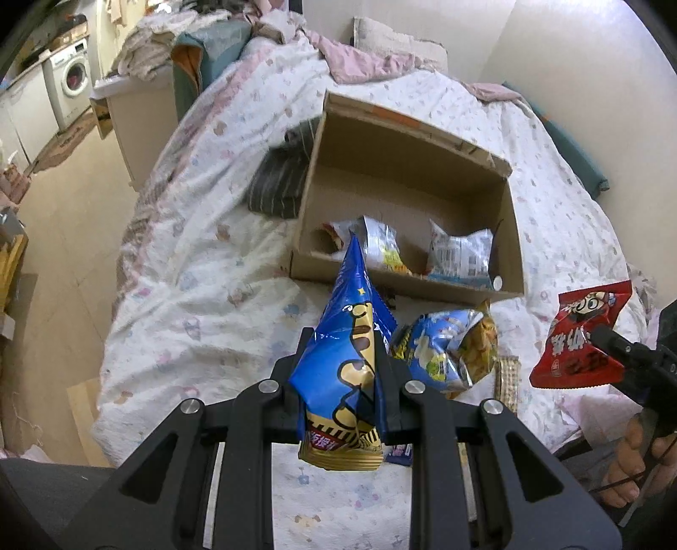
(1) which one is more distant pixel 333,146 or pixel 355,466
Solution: pixel 333,146
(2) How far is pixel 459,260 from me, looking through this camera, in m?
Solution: about 0.291 m
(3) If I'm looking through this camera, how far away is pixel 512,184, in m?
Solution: about 0.532 m
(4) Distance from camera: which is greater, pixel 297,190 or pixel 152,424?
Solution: pixel 297,190
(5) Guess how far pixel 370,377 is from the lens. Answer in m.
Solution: about 0.083 m
